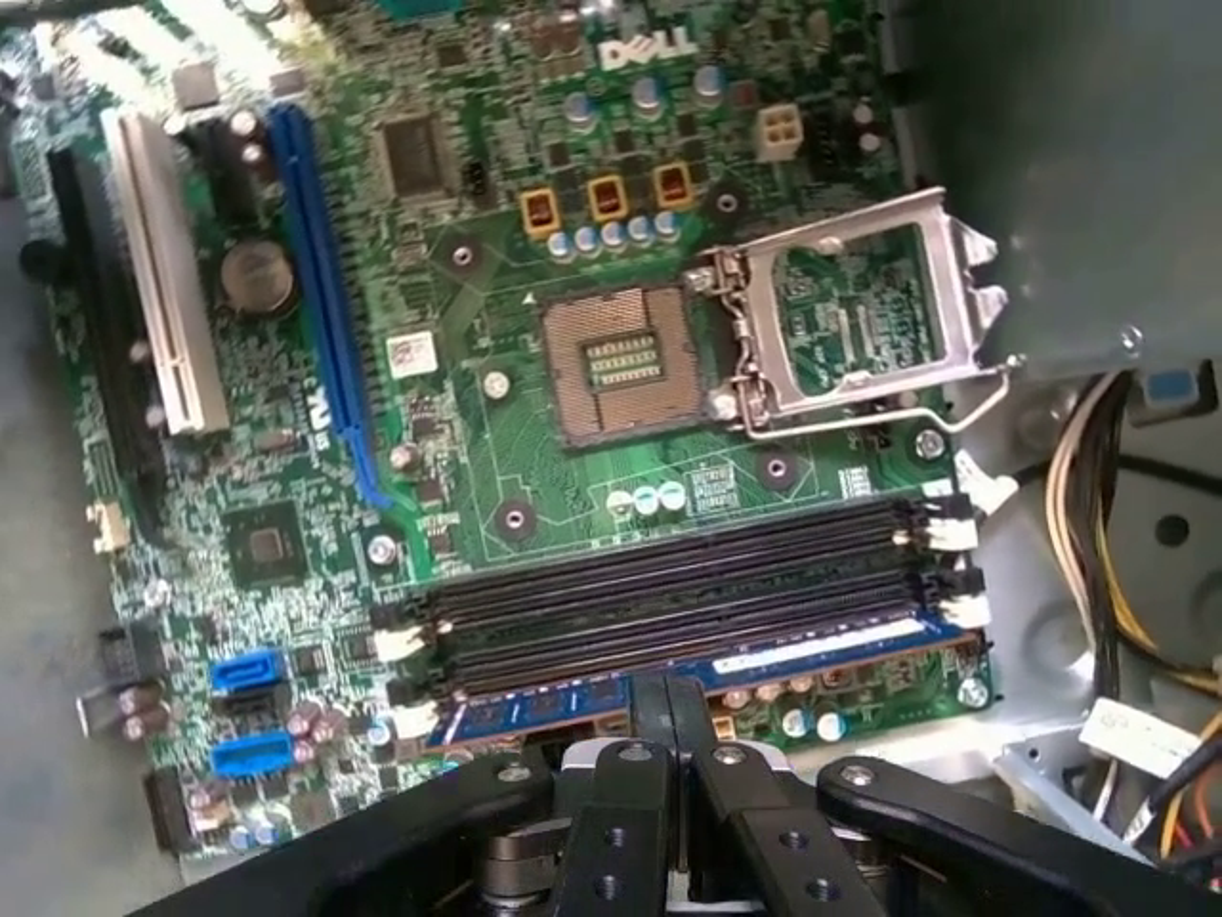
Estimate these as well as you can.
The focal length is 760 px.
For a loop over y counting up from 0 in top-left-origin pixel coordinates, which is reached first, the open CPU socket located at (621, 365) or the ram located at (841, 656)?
the open CPU socket
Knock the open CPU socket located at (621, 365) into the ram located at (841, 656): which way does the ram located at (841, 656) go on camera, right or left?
right
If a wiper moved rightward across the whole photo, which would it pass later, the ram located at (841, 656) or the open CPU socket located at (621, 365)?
the ram
